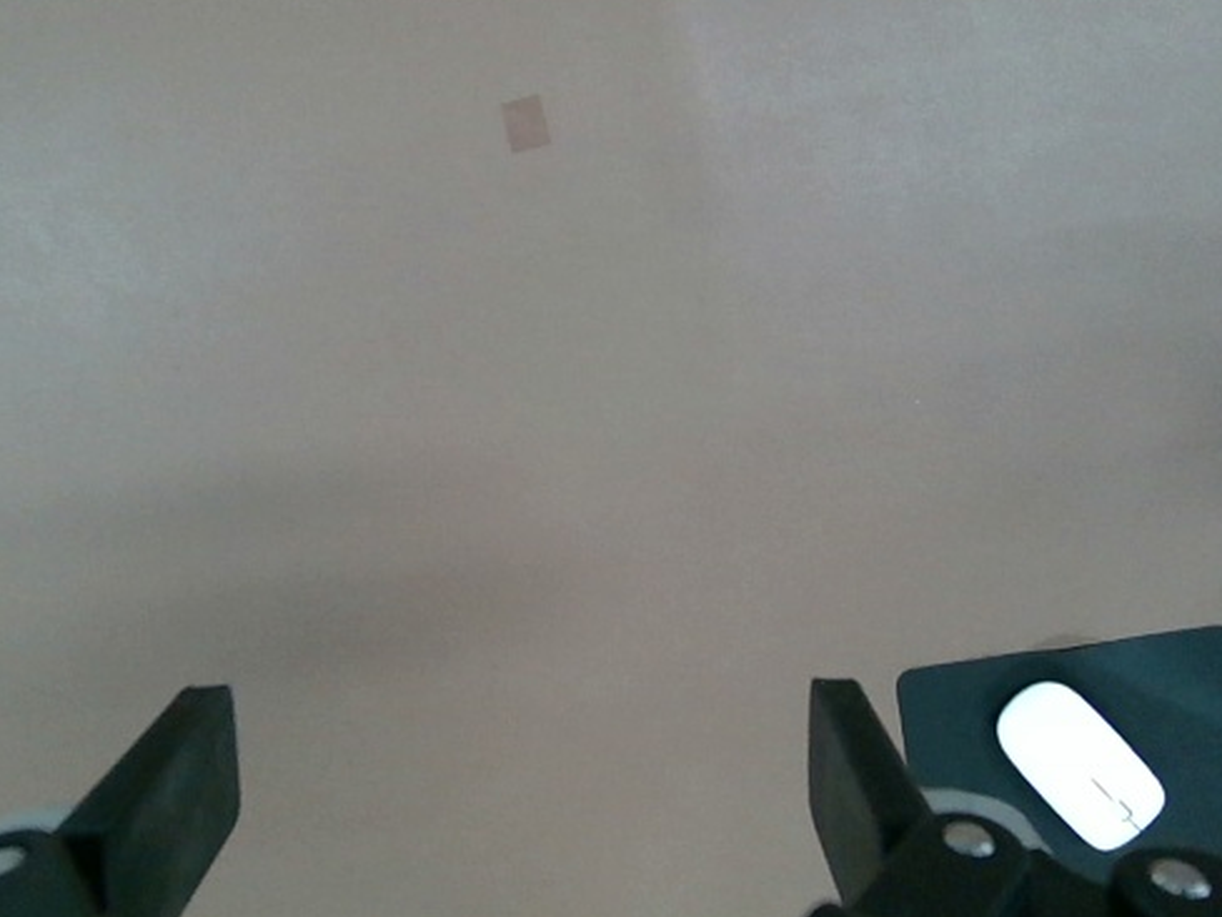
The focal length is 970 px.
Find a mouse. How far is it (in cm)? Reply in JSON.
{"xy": [1067, 750], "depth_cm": 56.4}
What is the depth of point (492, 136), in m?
0.567
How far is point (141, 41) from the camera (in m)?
0.566
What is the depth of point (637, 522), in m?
0.581
